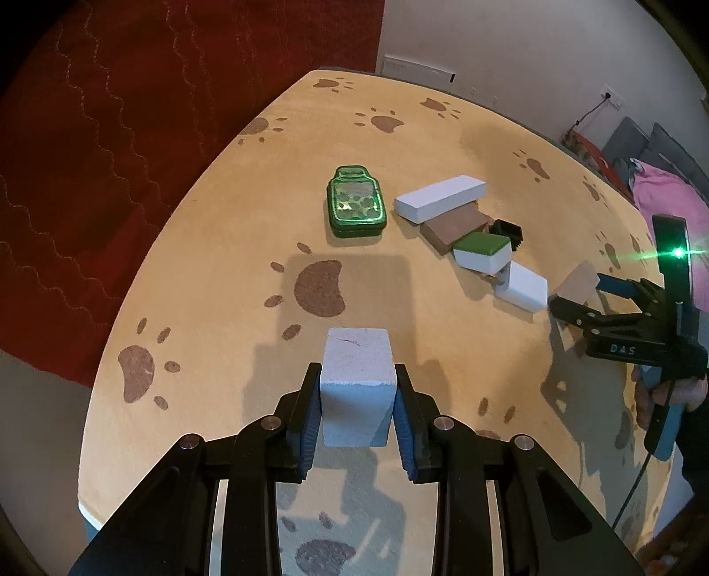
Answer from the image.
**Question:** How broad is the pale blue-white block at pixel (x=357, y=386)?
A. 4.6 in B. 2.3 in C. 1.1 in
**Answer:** C

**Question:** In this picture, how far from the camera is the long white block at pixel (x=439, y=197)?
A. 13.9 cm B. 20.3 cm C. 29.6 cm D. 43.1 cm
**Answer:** B

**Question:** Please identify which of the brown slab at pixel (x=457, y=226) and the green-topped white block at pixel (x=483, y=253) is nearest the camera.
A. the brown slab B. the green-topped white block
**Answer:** B

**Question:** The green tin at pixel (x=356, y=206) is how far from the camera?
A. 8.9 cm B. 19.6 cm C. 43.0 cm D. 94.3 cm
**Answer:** B

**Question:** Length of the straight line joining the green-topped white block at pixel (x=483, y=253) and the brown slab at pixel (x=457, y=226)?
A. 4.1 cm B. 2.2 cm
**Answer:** A

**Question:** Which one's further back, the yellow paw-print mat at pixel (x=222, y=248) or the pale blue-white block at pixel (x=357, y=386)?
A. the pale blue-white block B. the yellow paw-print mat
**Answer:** B

